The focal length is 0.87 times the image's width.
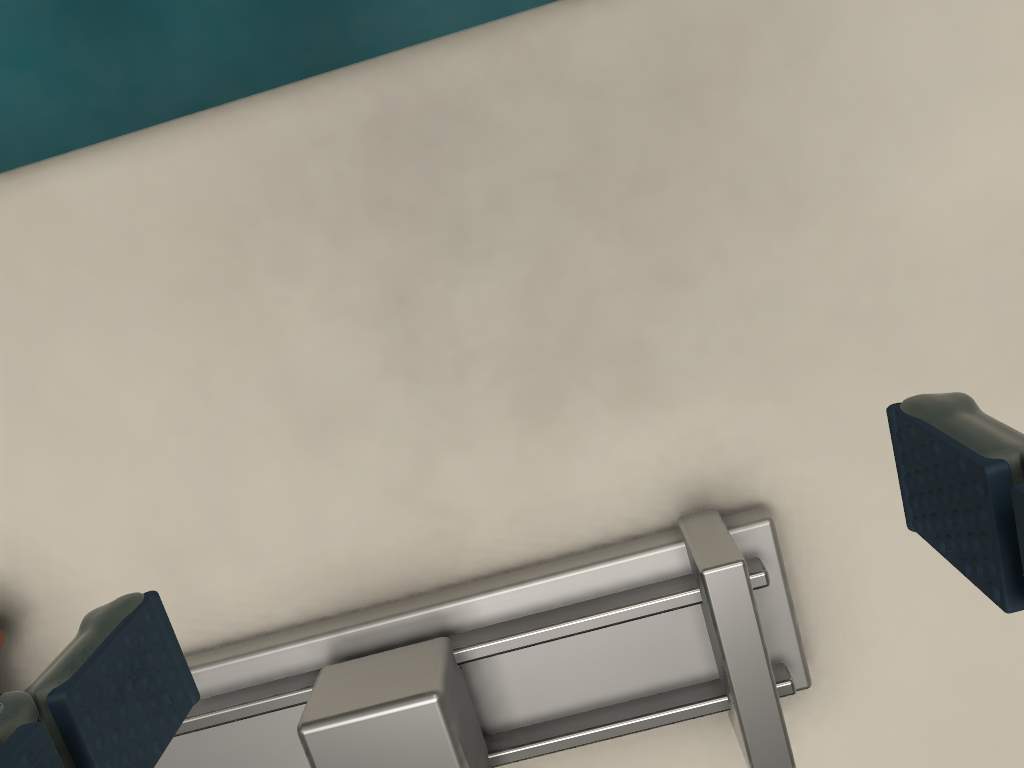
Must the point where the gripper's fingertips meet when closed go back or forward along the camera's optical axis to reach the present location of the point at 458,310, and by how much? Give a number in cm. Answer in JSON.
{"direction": "forward", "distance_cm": 20.3}

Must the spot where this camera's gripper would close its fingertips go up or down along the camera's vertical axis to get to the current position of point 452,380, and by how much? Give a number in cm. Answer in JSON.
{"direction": "up", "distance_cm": 3.4}

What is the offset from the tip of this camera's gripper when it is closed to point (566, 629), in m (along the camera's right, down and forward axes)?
(0.020, 0.070, 0.204)

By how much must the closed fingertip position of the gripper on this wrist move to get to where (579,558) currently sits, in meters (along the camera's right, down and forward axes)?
(0.027, 0.044, 0.222)

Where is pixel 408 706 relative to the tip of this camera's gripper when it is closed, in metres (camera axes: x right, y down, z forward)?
(-0.042, 0.090, 0.171)

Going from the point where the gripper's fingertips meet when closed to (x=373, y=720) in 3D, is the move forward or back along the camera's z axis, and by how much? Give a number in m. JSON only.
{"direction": "forward", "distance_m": 0.173}

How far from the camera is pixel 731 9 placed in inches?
13.46

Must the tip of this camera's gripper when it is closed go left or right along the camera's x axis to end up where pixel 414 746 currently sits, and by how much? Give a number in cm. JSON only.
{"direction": "left", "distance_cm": 4.0}

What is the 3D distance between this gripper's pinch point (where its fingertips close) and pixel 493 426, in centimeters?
21.6

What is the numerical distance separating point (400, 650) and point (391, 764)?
0.047 m

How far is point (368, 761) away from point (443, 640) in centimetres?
5.6

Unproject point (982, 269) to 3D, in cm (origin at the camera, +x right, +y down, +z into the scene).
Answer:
(19.2, -4.7, 36.4)

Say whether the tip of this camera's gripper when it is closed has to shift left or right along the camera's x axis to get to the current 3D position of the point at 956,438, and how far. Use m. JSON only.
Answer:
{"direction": "right", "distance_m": 0.066}

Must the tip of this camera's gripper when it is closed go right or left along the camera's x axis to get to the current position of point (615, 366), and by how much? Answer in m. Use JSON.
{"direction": "right", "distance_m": 0.041}

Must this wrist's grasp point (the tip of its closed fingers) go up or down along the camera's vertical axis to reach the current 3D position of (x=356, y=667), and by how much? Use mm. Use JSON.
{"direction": "down", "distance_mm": 86}

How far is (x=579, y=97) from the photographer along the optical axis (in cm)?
35.0

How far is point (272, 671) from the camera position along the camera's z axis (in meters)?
0.394

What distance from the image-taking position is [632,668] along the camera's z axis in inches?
15.43

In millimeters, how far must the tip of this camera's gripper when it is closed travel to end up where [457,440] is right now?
218

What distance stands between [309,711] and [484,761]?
79mm
